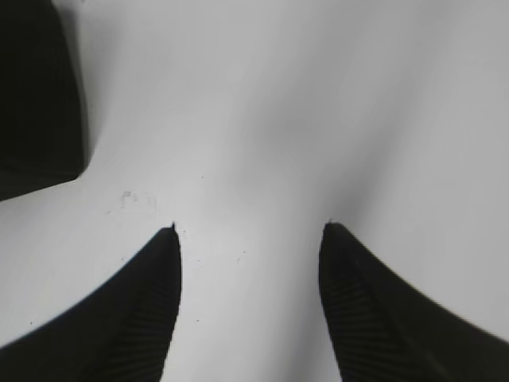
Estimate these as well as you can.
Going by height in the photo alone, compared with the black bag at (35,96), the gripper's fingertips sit lower.
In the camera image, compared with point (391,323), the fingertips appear higher.
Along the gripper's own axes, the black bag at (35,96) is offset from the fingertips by 0.152 m left, 0.009 m up and 0.185 m forward.
